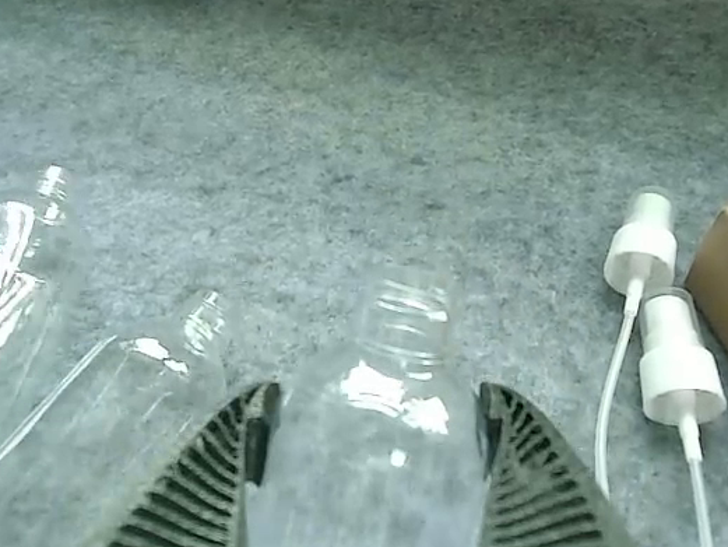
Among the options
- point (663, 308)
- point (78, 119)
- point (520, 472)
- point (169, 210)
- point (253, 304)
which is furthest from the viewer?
point (78, 119)

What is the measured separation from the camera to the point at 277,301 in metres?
0.231

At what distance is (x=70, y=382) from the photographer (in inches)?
8.39

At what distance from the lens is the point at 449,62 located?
318 mm

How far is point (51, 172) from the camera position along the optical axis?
0.906ft

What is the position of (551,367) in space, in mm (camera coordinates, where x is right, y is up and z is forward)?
(63, -32, 210)

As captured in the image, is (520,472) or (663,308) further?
(663,308)

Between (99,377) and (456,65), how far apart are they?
21.9cm

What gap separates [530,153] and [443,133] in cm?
4.0

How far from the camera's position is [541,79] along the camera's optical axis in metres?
0.308

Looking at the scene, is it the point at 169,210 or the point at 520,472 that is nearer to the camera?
the point at 520,472

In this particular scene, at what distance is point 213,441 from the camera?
0.104 metres

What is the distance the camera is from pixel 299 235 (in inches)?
9.84

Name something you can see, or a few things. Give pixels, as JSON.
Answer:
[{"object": "clear bottle", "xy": [398, 361]}]

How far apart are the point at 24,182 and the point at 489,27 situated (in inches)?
9.39

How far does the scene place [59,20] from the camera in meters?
0.351

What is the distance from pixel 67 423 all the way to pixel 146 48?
209mm

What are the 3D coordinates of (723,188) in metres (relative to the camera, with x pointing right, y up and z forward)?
(0.150, 0.036, 0.259)
